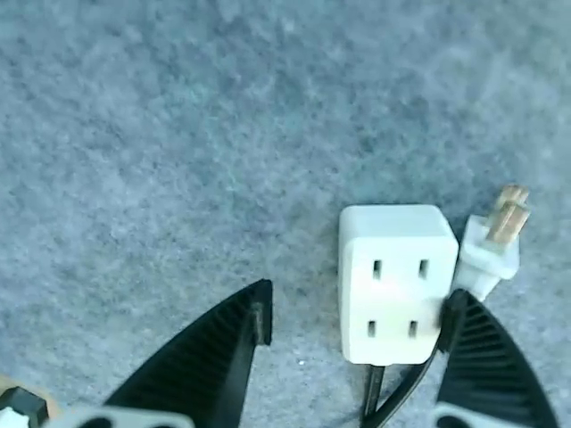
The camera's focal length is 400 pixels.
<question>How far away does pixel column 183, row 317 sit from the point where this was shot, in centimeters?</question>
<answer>14.4 centimeters</answer>
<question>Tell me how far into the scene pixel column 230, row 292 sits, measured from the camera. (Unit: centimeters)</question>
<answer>13.9 centimeters</answer>
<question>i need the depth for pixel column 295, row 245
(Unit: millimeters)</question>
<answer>130 millimeters</answer>
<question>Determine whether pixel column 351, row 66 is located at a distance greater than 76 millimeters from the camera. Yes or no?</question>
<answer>yes</answer>
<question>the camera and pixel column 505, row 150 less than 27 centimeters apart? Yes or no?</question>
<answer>yes</answer>
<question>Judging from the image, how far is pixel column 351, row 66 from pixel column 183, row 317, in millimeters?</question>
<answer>101 millimeters</answer>
